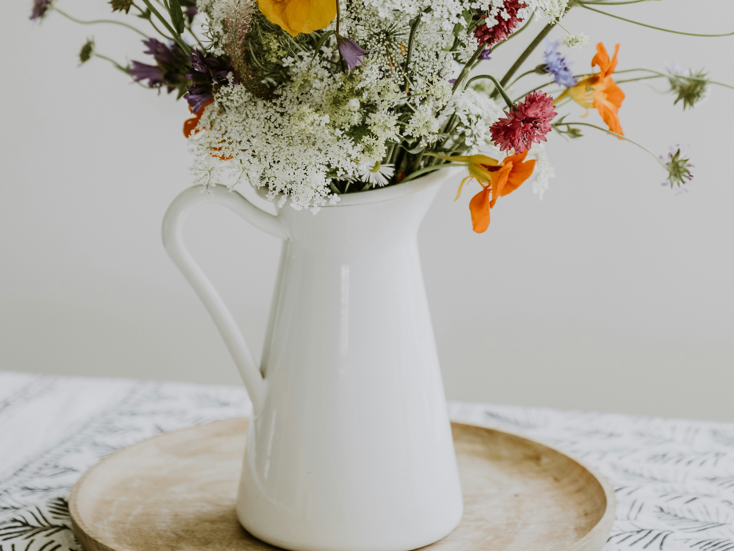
(1) How far does the white ceramic pitcher lie from the point of view of this shot?
[A] 908 millimeters [B] 1556 millimeters
Solution: [A]
(2) How much distance separates the camera from the pitcher handle?
[A] 648 millimeters [B] 939 millimeters
Solution: [B]
(3) The spot at (x=209, y=159) is how far from the camera?
[A] 910 millimeters [B] 4220 millimeters [C] 1517 millimeters [D] 2530 millimeters
Solution: [A]
(4) How far would I have to move to get from the pitcher handle near (x=203, y=279) to the white ceramic pitcher near (x=340, y=377) in a straight line?
[A] 68 millimeters [B] 107 millimeters
Solution: [B]
(5) In this photo, does the spot at (x=392, y=361) lie less than 400 millimeters from the point the shot was taken from?
[A] Yes [B] No
Solution: [B]
